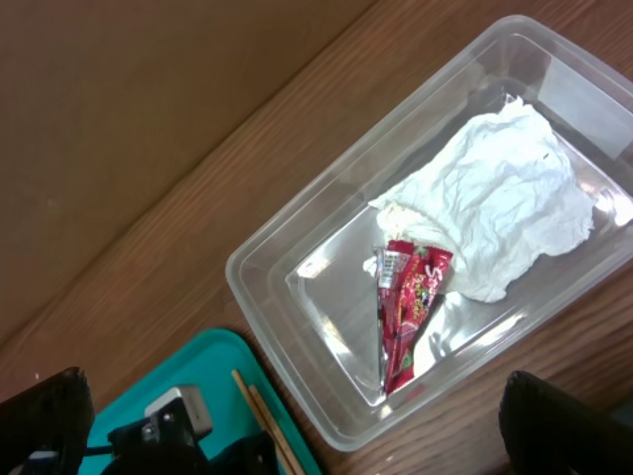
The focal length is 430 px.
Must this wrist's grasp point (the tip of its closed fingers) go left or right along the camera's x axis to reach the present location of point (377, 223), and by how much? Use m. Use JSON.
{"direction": "right", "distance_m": 0.063}

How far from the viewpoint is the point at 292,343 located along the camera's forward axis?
420mm

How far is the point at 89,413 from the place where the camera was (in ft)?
0.31

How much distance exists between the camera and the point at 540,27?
0.32 metres

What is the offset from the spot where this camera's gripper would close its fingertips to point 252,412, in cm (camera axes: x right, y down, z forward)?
(-6.3, 15.0, 35.4)

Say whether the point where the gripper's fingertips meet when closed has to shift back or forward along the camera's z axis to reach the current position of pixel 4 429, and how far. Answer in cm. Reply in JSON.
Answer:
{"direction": "back", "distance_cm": 2.9}

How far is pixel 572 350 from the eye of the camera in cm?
36.7

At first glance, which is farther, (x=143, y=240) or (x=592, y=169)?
(x=143, y=240)

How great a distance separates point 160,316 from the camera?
51.9 centimetres

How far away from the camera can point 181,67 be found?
1.377 feet

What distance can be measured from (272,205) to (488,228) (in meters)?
0.23

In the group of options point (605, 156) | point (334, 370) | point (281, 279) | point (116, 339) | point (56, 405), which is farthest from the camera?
point (116, 339)

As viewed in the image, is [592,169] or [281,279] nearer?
[592,169]

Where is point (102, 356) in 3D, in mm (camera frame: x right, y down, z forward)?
(-278, 155, 539)

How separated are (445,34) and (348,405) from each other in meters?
0.40

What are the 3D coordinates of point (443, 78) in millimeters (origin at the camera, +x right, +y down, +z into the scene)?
(101, -127, 346)

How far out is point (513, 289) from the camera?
0.39m

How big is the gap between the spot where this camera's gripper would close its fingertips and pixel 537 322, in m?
0.30

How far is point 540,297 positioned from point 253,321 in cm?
24.9

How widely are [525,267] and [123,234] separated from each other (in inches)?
18.92

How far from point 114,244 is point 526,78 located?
0.52 m

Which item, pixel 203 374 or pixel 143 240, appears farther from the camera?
pixel 143 240

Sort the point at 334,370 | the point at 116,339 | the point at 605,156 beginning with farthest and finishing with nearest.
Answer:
1. the point at 116,339
2. the point at 334,370
3. the point at 605,156

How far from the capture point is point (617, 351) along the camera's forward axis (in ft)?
1.17

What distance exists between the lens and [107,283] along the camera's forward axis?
1.835ft

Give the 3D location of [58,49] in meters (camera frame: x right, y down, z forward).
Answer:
(-0.212, -0.155, 0.338)

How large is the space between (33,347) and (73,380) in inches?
24.57
